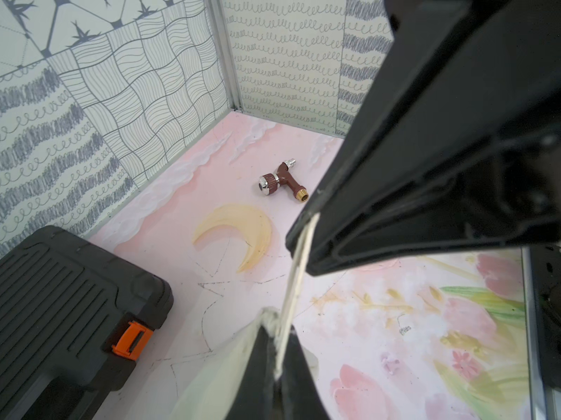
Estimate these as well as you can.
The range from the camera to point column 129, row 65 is 46.9 cm.
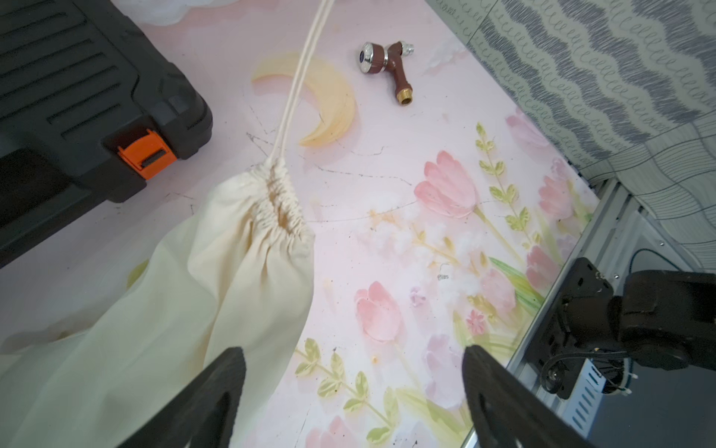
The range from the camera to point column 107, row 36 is 23.7 cm.
